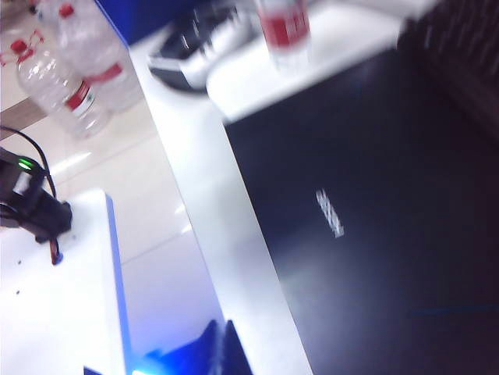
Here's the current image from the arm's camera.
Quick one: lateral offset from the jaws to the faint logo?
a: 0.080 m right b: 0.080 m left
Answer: a
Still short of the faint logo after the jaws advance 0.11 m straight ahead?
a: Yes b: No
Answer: a
